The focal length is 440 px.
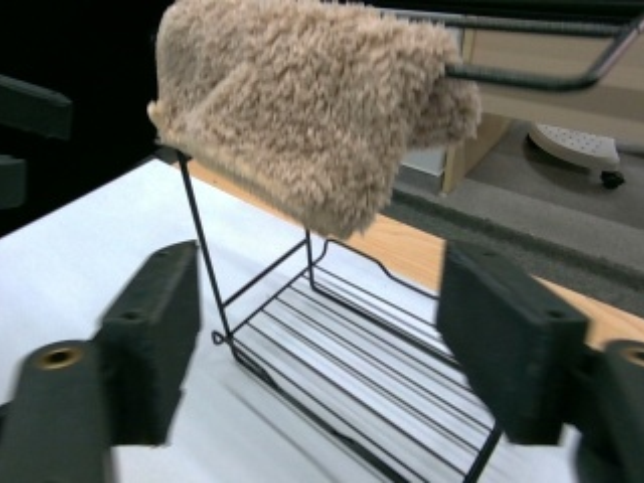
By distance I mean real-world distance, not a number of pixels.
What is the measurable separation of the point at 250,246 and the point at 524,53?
1.113 meters

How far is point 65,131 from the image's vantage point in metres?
0.234

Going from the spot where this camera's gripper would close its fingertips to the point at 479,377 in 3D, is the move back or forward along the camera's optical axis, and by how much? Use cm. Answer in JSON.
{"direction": "back", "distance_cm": 2.3}

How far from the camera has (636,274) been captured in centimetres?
126.9

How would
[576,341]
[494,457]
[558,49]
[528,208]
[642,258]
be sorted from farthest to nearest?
1. [528,208]
2. [642,258]
3. [558,49]
4. [494,457]
5. [576,341]

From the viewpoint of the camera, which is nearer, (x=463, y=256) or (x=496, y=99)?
(x=463, y=256)

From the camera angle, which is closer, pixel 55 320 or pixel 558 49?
pixel 55 320

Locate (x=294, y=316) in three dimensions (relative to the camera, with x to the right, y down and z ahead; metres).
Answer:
(-0.026, 0.070, 0.408)

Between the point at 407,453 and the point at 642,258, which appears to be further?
the point at 642,258

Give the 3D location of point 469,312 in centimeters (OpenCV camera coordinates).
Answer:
(3.0, 1.5, 9.2)

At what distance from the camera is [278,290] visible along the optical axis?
16.60 inches

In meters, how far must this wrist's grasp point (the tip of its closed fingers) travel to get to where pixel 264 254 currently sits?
0.370

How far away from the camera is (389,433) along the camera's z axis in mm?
321

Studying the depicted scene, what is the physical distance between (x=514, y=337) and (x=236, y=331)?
313mm

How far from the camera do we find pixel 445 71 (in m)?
0.129

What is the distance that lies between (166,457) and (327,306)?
0.186 metres

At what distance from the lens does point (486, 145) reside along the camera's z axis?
5.851ft

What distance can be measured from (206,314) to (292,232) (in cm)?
14.5

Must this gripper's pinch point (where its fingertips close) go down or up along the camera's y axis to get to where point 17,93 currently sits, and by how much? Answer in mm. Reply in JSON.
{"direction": "up", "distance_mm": 85}

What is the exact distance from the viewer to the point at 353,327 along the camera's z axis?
1.302 feet

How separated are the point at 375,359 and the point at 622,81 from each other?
3.784ft

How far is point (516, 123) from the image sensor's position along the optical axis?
1.996 meters

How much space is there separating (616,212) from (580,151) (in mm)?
248

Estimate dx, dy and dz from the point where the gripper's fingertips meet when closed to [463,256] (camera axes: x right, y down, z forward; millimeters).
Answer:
(32, -3, -16)

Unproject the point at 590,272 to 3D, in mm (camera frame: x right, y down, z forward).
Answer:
(743, 87, 1286)

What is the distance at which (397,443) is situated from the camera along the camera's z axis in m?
0.315

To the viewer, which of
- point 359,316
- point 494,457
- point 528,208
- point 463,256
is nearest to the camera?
point 463,256
